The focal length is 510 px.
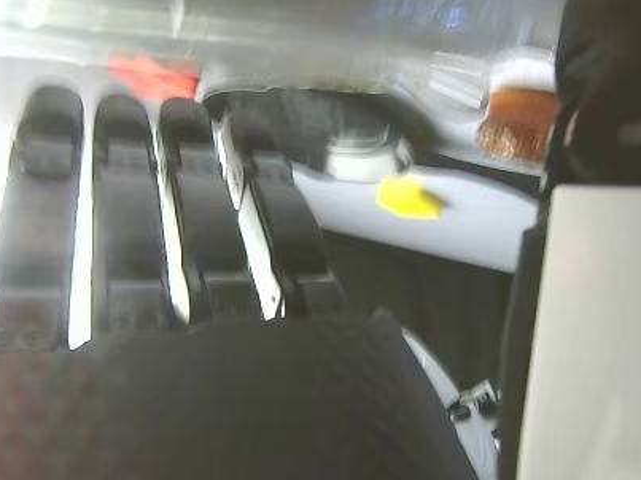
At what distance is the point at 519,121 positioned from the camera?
260 mm

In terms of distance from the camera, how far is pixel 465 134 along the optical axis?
330 mm

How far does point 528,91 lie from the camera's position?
0.859 feet

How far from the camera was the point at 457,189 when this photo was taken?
1.519 feet

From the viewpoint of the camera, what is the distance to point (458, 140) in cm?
34.0
